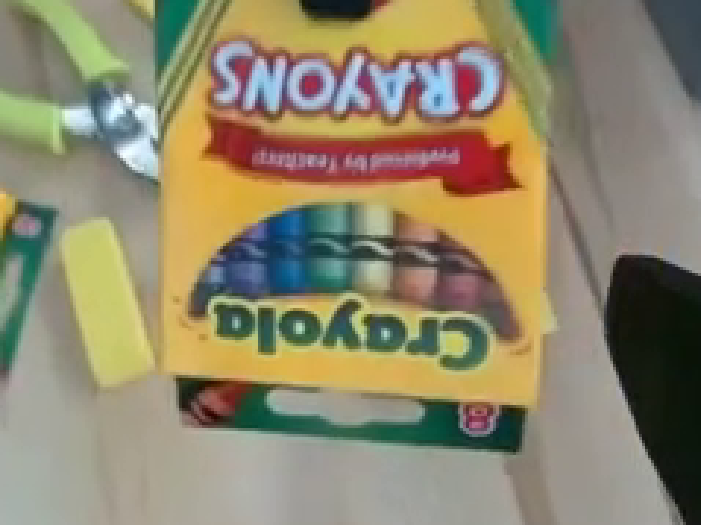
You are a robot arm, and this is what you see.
**Find the distance between the point at (45, 423) and the camera.**
33.4 centimetres

**How far is the point at (42, 92) away from the point at (45, 423)?**
12.8 centimetres

**Depth estimate for the point at (98, 341), please.**
33.0 centimetres

**I'd like the distance from the camera to the point at (300, 332).**
16.9 centimetres

**Please determine how far apart the point at (687, 256) and the point at (98, 341) are.**
20.3 centimetres

